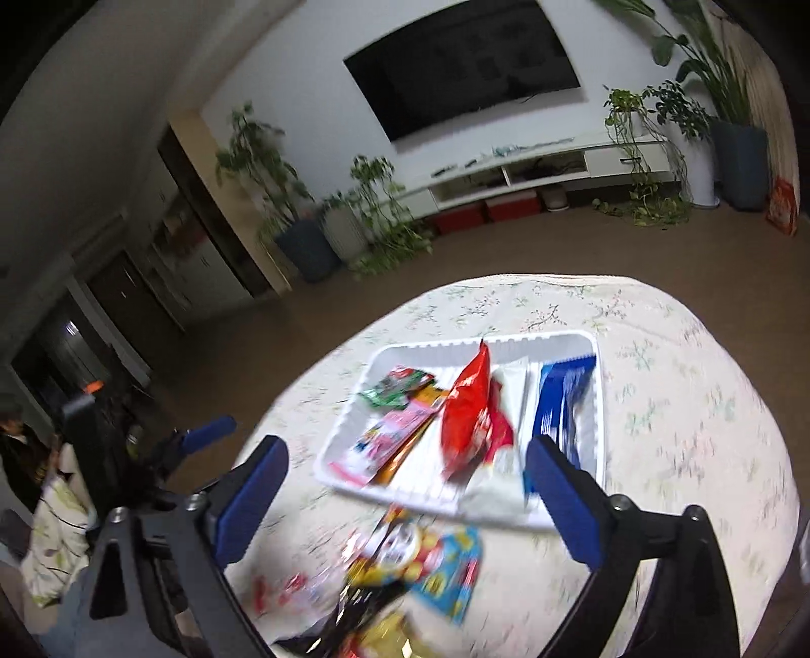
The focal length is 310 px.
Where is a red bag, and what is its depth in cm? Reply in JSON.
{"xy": [465, 425], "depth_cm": 23.5}
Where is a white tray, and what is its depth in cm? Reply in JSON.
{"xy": [417, 487], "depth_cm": 26.9}
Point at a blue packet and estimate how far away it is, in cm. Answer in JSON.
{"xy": [563, 380], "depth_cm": 24.5}
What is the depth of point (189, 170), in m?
2.064
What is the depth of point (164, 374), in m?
3.325
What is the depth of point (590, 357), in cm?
24.9
